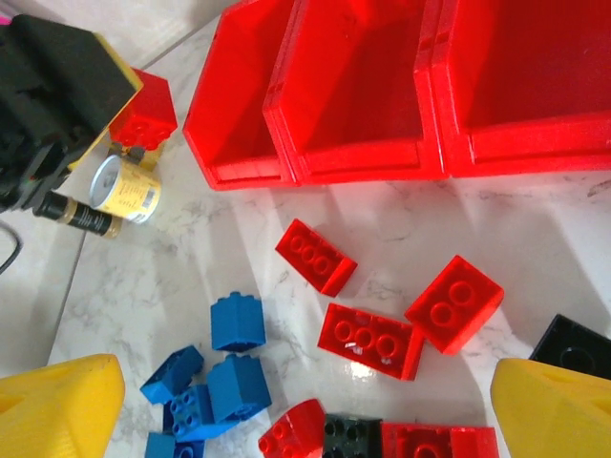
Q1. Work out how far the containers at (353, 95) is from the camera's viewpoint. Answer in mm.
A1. From the viewpoint of this photo, the containers at (353, 95) is 330 millimetres away.

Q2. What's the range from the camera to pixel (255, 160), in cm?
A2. Pixel (255, 160) is at a depth of 32.6 centimetres.

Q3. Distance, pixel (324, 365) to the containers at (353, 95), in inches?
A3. A straight line from pixel (324, 365) to the containers at (353, 95) would be 8.9 inches long.

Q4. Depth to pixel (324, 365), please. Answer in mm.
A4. From where the picture was taken, pixel (324, 365) is about 272 millimetres away.

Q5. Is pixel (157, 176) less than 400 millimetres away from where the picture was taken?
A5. nope

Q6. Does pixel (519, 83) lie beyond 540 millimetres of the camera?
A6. nope

